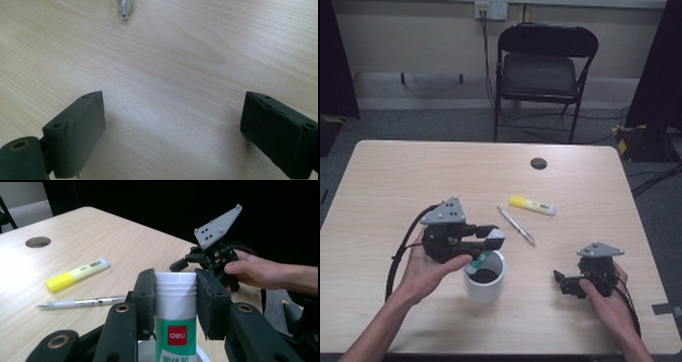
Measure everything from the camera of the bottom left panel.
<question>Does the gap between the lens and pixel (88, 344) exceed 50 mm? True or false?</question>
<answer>true</answer>
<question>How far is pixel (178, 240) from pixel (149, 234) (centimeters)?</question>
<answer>Roughly 9.0 cm in a straight line.</answer>
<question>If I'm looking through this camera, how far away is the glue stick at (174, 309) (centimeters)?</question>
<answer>The depth is 8.8 cm.</answer>
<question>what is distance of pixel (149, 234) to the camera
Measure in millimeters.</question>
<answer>Depth: 489 mm.</answer>
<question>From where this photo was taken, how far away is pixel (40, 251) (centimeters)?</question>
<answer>It's 35.1 cm away.</answer>
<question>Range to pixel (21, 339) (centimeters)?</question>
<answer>Roughly 21.7 cm from the viewpoint.</answer>
